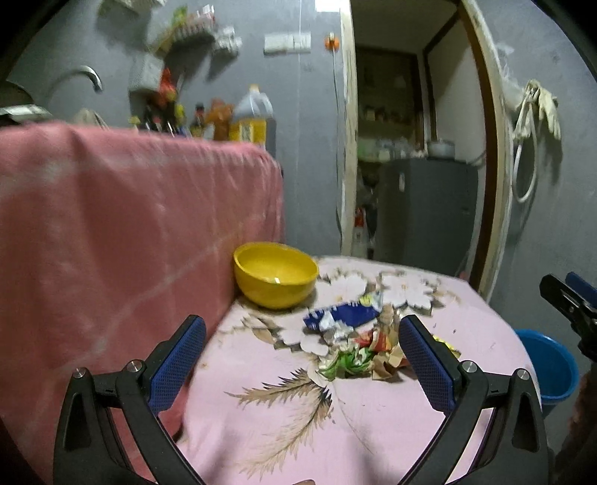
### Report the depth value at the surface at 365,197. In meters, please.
Its depth is about 1.634 m.

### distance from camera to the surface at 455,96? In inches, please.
The surface at 455,96 sits about 41.4 in away.

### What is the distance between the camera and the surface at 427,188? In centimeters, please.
Roughly 102.3 cm from the viewpoint.

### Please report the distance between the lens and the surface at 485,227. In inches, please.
31.1 in.

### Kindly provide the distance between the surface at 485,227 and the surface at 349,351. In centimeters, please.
Approximately 101.2 cm.

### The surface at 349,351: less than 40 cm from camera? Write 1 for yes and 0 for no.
1

